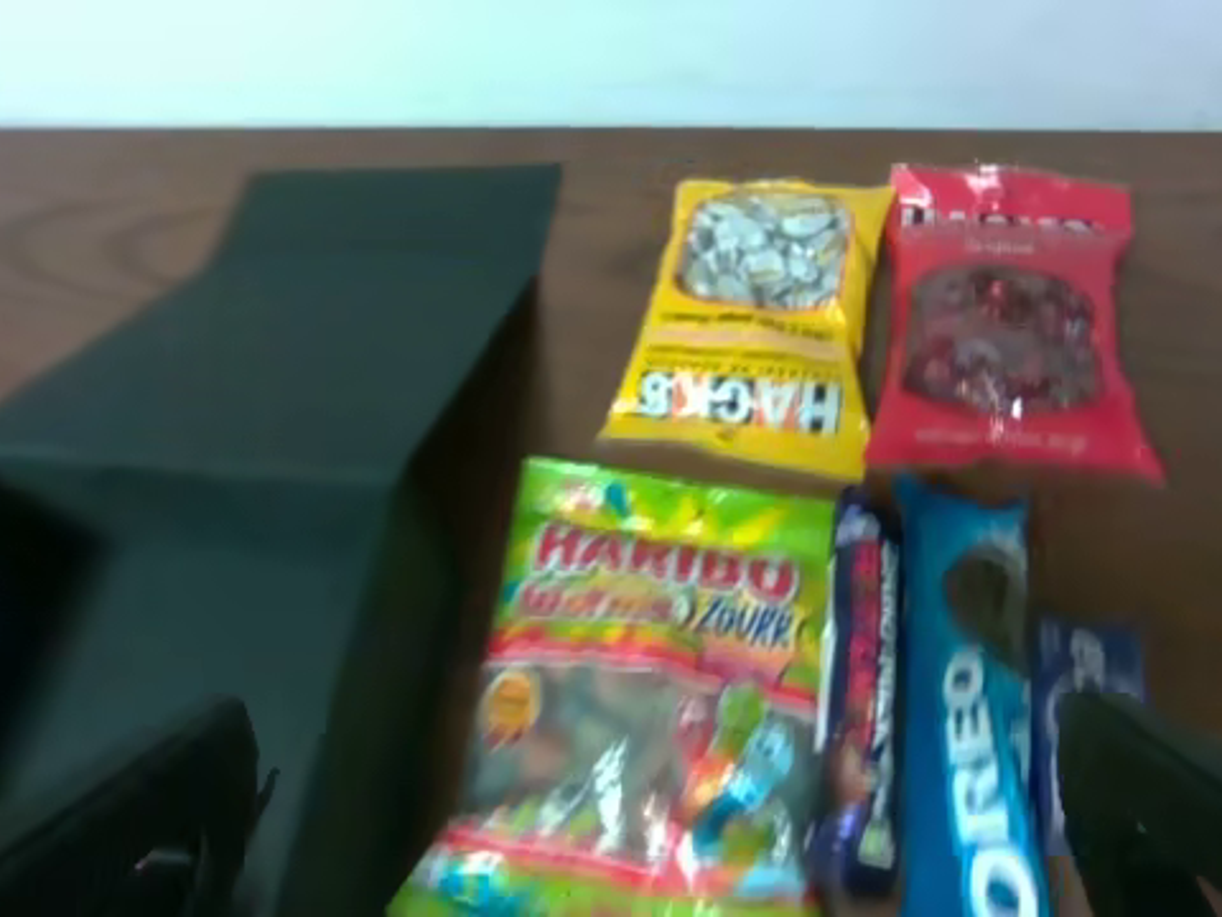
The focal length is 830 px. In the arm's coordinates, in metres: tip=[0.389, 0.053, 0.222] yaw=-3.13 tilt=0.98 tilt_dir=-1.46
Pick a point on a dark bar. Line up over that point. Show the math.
Dark bar: pixel (861, 689)
Going straight down, the gripper lands at: (737, 887)
Gap right in the image ≈ 0.047 m
Gap up in the image ≈ 0.062 m
Image right, in the arm's axes = (cos(yaw), sin(yaw)) = (cos(-3.13), sin(-3.13)) = (-1.000, -0.012)
Image up, in the arm's axes = (-sin(yaw), cos(yaw)) = (0.012, -1.000)
Move = gap right × image right + gap up × image up = 0.047 × (-1.000, -0.012) + 0.062 × (0.012, -1.000) = (-0.046, -0.063) m
Target = tip + move = (0.389, 0.053) + (-0.046, -0.063) = (0.343, -0.010) m
Length of the move = √((-0.046)² + (-0.063)²) = 0.078 m
Lined up before the move (within 0.02 m)? 0.078 ≥ 0.02, so no
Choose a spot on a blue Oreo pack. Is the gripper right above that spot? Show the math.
Blue Oreo pack: pixel (966, 701)
Going straight down, the gripper lands at: (737, 887)
Gap right in the image ≈ 0.079 m
Gap up in the image ≈ 0.053 m
Image right, in the arm's axes = (cos(yaw), sin(yaw)) = (cos(-3.13), sin(-3.13)) = (-1.000, -0.012)
Image up, in the arm's axes = (-sin(yaw), cos(yaw)) = (0.012, -1.000)
Move = gap right × image right + gap up × image up = 0.079 × (-1.000, -0.012) + 0.053 × (0.012, -1.000) = (-0.078, -0.054) m
Target = tip + move = (0.389, 0.053) + (-0.078, -0.054) = (0.311, -0.001) m
Length of the move = √((-0.078)² + (-0.054)²) = 0.095 m
Lined up (within 0.02 m)? 0.095 ≥ 0.02, so no
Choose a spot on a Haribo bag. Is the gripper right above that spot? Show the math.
Haribo bag: pixel (640, 689)
Going straight down, the gripper lands at: (737, 887)
Gap right in the image ≈ -0.033 m
Gap up in the image ≈ 0.066 m
Image right, in the arm's axes = (cos(yaw), sin(yaw)) = (cos(-3.13), sin(-3.13)) = (-1.000, -0.012)
Image up, in the arm's axes = (-sin(yaw), cos(yaw)) = (0.012, -1.000)
Move = gap right × image right + gap up × image up = -0.033 × (-1.000, -0.012) + 0.066 × (0.012, -1.000) = (0.034, -0.066) m
Target = tip + move = (0.389, 0.053) + (0.034, -0.066) = (0.423, -0.013) m
Length of the move = √(0.034² + (-0.066)²) = 0.074 m
Lined up (within 0.02 m)? 0.074 ≥ 0.02, so no
